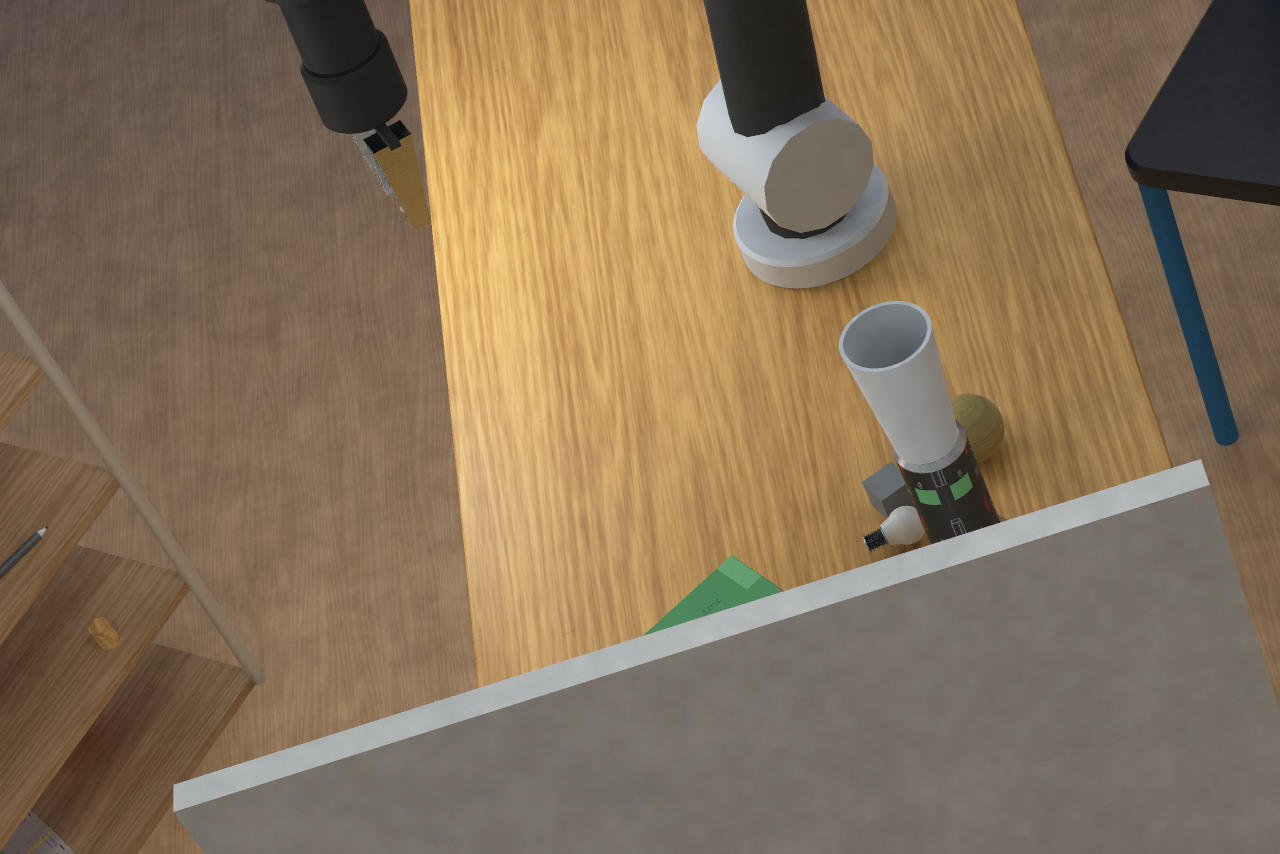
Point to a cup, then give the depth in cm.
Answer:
[902,378], 212.7 cm

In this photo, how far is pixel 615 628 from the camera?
2.556 metres

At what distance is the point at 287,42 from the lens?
4.874m

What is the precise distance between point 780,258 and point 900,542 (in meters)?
0.347

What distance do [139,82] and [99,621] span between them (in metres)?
1.406

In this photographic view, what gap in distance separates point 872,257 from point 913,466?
0.567 meters

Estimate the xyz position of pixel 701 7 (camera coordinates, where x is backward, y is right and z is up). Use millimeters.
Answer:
(-3071, 60, 410)

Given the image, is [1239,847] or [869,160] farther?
[869,160]

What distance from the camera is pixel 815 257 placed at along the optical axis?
2.724 meters

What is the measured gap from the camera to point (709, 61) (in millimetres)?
3011

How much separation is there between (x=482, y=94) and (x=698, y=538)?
26.93 inches

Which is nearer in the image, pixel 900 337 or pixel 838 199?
pixel 900 337

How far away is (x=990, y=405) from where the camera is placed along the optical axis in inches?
99.26

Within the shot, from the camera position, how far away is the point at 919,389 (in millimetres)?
2141

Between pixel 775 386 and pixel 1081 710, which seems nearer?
pixel 1081 710

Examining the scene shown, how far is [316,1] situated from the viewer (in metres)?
2.384

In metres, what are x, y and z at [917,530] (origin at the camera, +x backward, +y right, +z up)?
(-2.493, 0.220, -0.082)

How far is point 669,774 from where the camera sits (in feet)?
5.937

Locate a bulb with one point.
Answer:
(896,529)
